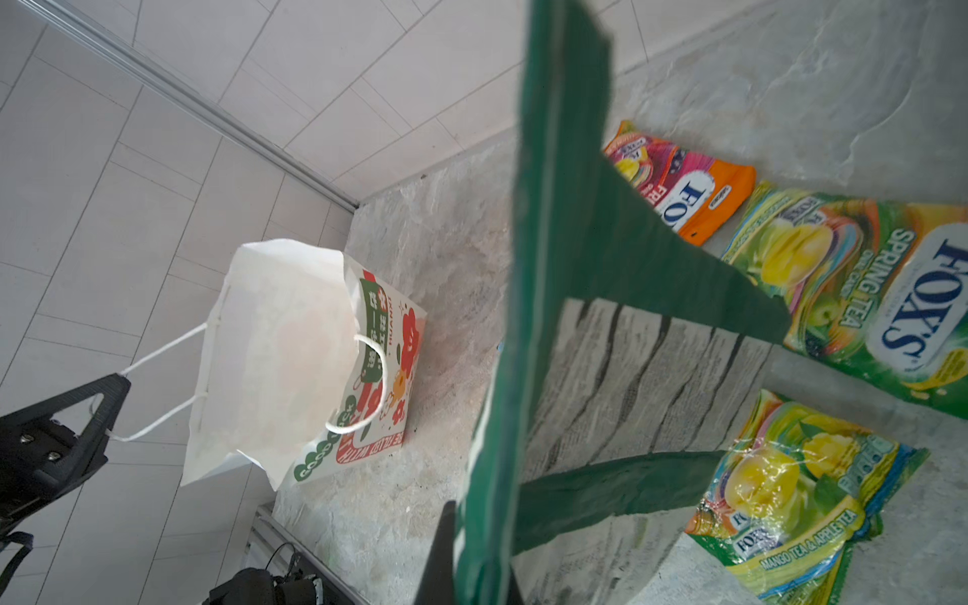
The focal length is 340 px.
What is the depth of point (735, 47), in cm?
37.4
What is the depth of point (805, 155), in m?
0.307
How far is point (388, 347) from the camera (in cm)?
37.5
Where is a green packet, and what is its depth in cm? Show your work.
Location: (862, 263)
Endpoints: (841, 370), (863, 198)
Apparent size = √((863 - 841)² + (370 - 198)²) = 173 px
Real size ≈ 12.4 cm
Distance from the camera = focal length × real size / apparent size = 340 × 12.4 / 173 = 24.4 cm
